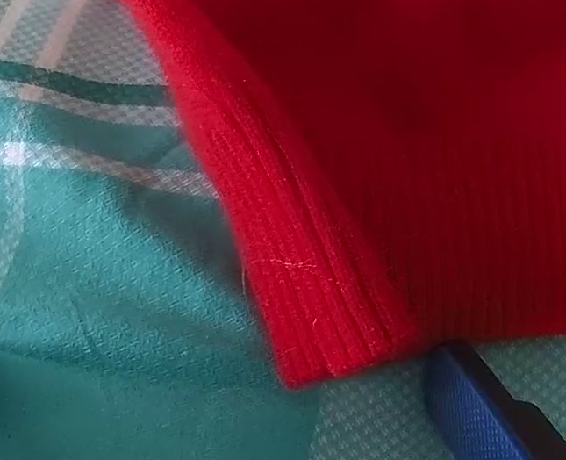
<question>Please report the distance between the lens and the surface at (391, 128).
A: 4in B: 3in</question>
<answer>A</answer>
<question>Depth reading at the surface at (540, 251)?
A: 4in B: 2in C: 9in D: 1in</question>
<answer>A</answer>
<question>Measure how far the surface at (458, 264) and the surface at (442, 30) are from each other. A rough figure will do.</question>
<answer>2in</answer>
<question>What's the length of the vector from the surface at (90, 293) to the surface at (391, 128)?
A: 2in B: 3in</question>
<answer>B</answer>
